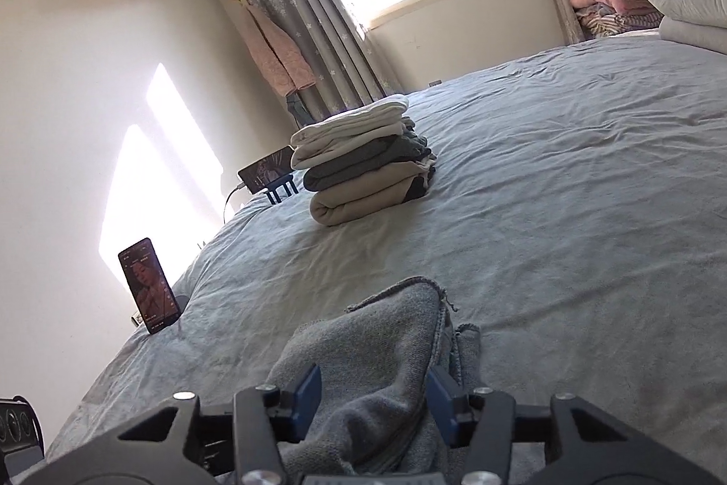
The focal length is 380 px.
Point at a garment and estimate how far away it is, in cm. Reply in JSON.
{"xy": [386, 187], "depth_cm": 54.0}
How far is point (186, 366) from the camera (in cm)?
43.7
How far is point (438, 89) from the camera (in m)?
1.28
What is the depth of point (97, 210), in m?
1.12
